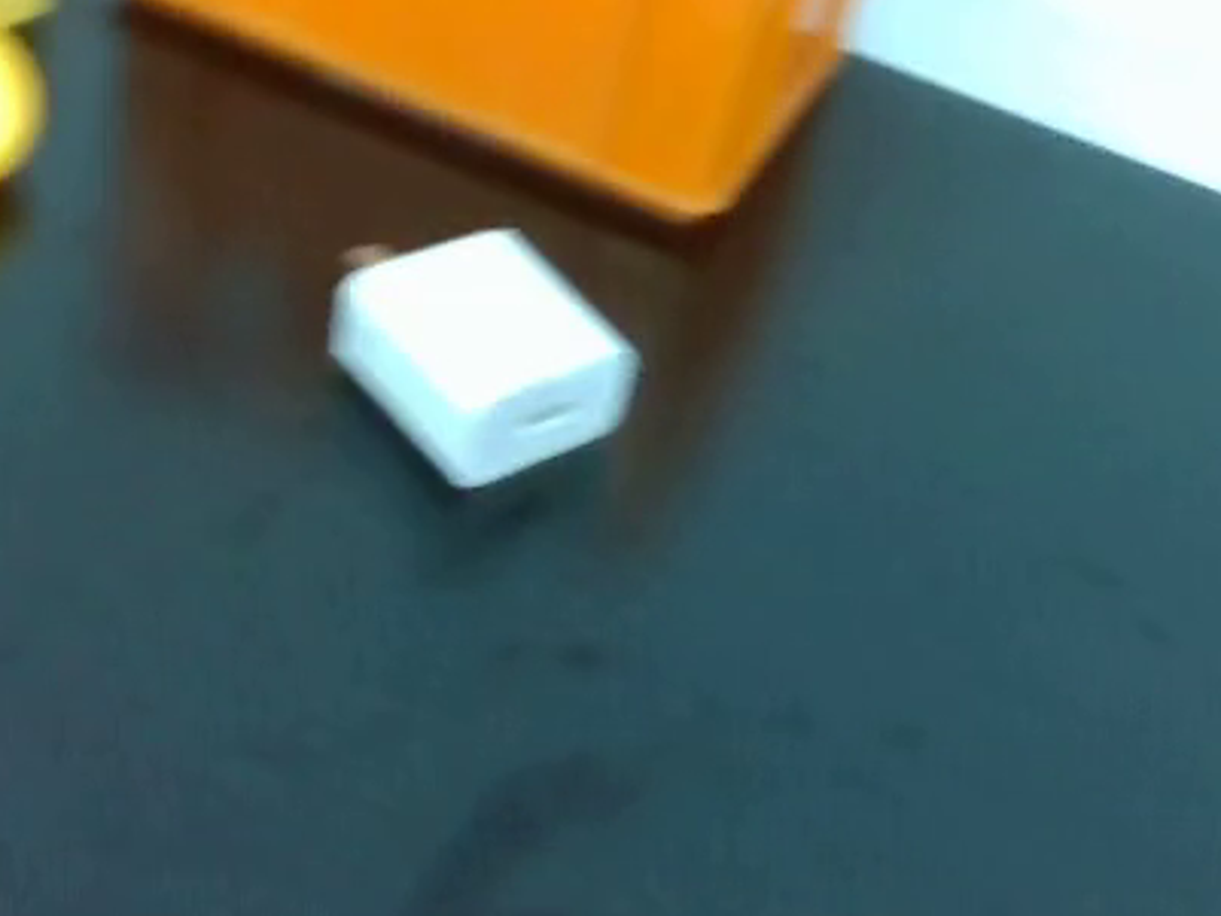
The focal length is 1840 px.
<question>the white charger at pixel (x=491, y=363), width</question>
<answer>Around 0.064m</answer>
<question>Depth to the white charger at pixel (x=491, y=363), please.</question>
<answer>Around 0.428m</answer>
